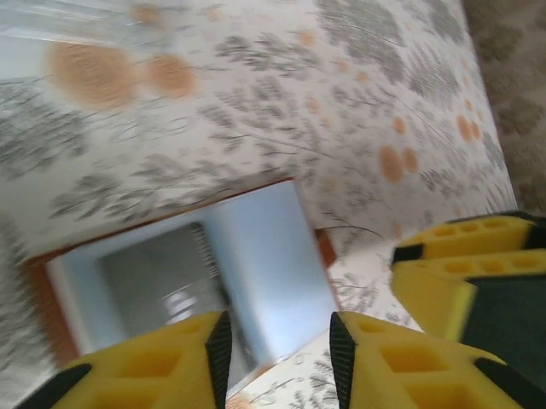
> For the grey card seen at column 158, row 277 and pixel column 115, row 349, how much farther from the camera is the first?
About 8.7 cm.
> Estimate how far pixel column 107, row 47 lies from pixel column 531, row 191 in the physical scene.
It's about 67.2 cm.
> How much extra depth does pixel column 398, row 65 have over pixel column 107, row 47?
Around 20.5 cm deeper.
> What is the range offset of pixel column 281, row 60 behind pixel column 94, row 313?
About 11.8 cm further away.
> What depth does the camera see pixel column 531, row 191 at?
Its depth is about 57.6 cm.
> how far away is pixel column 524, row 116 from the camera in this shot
Estimated at 57.5 cm.
